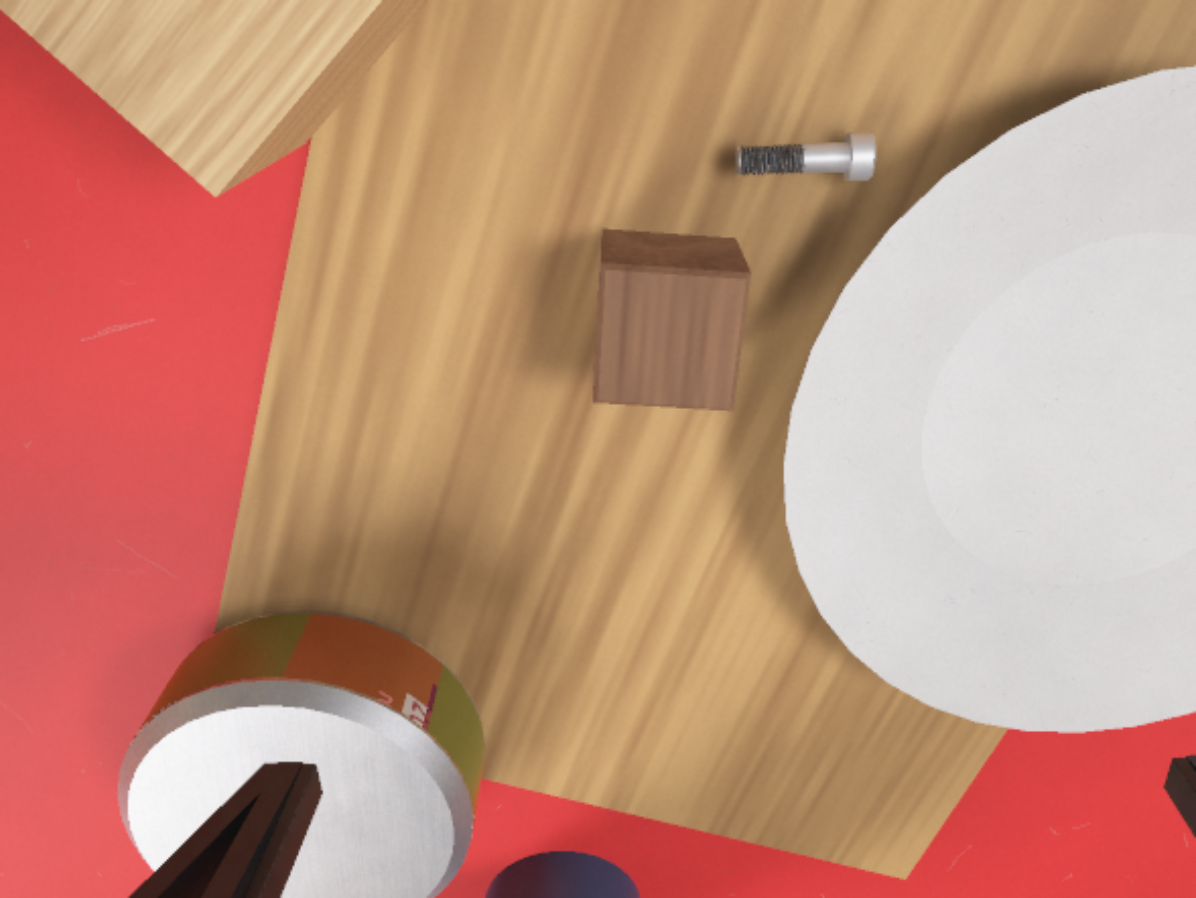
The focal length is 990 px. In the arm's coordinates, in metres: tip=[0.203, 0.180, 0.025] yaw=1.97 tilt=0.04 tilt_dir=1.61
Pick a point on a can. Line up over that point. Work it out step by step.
Can: pixel (338, 718)
Going straight down, the gripper lands at: (681, 391)
Error right in the image ≈ -0.080 m
Error up in the image ≈ -0.063 m
Image right, in the arm's axes = (cos(yaw), sin(yaw)) = (cos(1.97), sin(1.97)) = (-0.389, 0.921)
Image up, in the arm's axes = (-sin(yaw), cos(yaw)) = (-0.921, -0.389)
Move = error right * image right + error up * image up = -0.080 * (-0.389, 0.921) + (-0.063) * (-0.921, -0.389) = (0.089, -0.049) m
Target = tip + move = (0.203, 0.180) + (0.089, -0.049) = (0.292, 0.131) m
Length of the move = sqrt(0.089^2 + (-0.049)^2) = 0.102 m
Lined up before moving (within 0.02 m)? 0.102 >= 0.02, so no
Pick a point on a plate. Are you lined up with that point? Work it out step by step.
Plate: pixel (1073, 415)
Going straight down, the gripper lands at: (681, 391)
Error right in the image ≈ 0.091 m
Error up in the image ≈ -0.007 m
Image right, in the arm's axes = (cos(yaw), sin(yaw)) = (cos(1.97), sin(1.97)) = (-0.389, 0.921)
Image up, in the arm's axes = (-sin(yaw), cos(yaw)) = (-0.921, -0.389)
Move = error right * image right + error up * image up = 0.091 * (-0.389, 0.921) + (-0.007) * (-0.921, -0.389) = (-0.029, 0.087) m
Target = tip + move = (0.203, 0.180) + (-0.029, 0.087) = (0.174, 0.267) m
Length of the move = sqrt((-0.029)^2 + 0.087^2) = 0.092 m
Lined up (within 0.02 m)? 0.092 >= 0.02, so no
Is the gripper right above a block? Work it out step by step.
Block: pixel (669, 319)
Going straight down, the gripper lands at: (681, 391)
Error right in the image ≈ -0.004 m
Error up in the image ≈ 0.027 m
Image right, in the arm's axes = (cos(yaw), sin(yaw)) = (cos(1.97), sin(1.97)) = (-0.389, 0.921)
Image up, in the arm's axes = (-sin(yaw), cos(yaw)) = (-0.921, -0.389)
Move = error right * image right + error up * image up = -0.004 * (-0.389, 0.921) + 0.027 * (-0.921, -0.389) = (-0.023, -0.014) m
Target = tip + move = (0.203, 0.180) + (-0.023, -0.014) = (0.180, 0.166) m
Length of the move = sqrt((-0.023)^2 + (-0.014)^2) = 0.027 m
Lined up (within 0.02 m)? 0.027 >= 0.02, so no
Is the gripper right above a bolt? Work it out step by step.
Bolt: pixel (811, 157)
Going straight down, the gripper lands at: (681, 391)
Error right in the image ≈ 0.025 m
Error up in the image ≈ 0.052 m
Image right, in the arm's axes = (cos(yaw), sin(yaw)) = (cos(1.97), sin(1.97)) = (-0.389, 0.921)
Image up, in the arm's axes = (-sin(yaw), cos(yaw)) = (-0.921, -0.389)
Move = error right * image right + error up * image up = 0.025 * (-0.389, 0.921) + 0.052 * (-0.921, -0.389) = (-0.058, 0.003) m
Target = tip + move = (0.203, 0.180) + (-0.058, 0.003) = (0.145, 0.183) m
Length of the move = sqrt((-0.058)^2 + 0.003^2) = 0.058 m
Lined up (within 0.02 m)? 0.058 >= 0.02, so no
